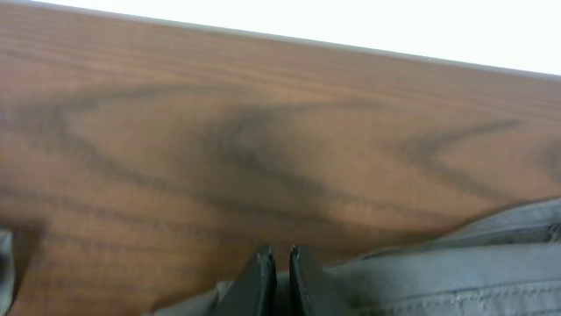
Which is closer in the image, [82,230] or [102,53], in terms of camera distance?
[82,230]

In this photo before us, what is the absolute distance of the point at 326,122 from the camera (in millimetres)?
173

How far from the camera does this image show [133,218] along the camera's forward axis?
4.66 inches

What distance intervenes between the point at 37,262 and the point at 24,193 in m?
0.032

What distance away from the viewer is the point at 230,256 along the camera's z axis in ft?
0.382

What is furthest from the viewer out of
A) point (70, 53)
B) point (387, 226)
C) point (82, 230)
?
point (70, 53)

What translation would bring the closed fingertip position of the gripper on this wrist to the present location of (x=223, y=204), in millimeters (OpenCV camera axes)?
(-26, -13, 34)

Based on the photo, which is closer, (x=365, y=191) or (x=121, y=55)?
(x=365, y=191)

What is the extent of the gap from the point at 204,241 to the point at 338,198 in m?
0.067

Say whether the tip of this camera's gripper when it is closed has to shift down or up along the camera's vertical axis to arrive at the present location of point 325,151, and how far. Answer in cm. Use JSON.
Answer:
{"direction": "up", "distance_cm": 3.8}

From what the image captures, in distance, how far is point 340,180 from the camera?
5.88 inches

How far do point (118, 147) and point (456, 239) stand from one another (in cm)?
17.1

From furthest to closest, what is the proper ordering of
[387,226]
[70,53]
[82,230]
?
[70,53]
[387,226]
[82,230]

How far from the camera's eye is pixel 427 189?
0.512ft

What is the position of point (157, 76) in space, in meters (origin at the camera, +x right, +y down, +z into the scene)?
(-0.076, -0.049, 0.170)

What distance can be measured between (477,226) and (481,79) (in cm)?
15.2

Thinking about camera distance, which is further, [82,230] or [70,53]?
[70,53]

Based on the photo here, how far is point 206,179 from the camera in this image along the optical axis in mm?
135

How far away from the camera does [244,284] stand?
0.214ft

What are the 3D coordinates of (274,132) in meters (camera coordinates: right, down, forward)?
(-0.005, -0.015, 0.161)

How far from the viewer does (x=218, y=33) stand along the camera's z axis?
209 millimetres

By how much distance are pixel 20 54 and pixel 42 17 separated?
41 mm

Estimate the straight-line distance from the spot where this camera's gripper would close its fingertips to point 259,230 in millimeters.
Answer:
32

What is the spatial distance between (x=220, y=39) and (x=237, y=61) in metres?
0.026

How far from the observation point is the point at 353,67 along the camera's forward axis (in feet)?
0.703

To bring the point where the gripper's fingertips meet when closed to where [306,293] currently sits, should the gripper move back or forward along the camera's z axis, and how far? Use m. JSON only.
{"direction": "back", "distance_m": 0.034}

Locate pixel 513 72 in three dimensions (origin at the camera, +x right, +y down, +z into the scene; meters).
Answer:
(0.208, -0.078, 0.255)
